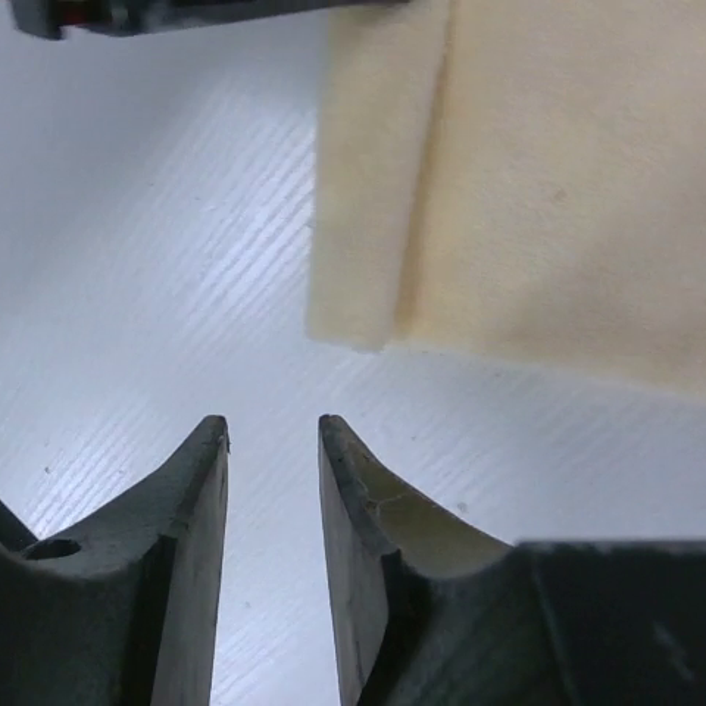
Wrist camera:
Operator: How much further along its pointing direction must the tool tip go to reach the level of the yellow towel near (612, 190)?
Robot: 5.7 centimeters
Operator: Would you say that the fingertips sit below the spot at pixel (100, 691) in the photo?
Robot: no
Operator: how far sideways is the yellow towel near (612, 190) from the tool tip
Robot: 8.9 centimeters to the right
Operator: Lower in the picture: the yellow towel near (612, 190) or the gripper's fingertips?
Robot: the gripper's fingertips
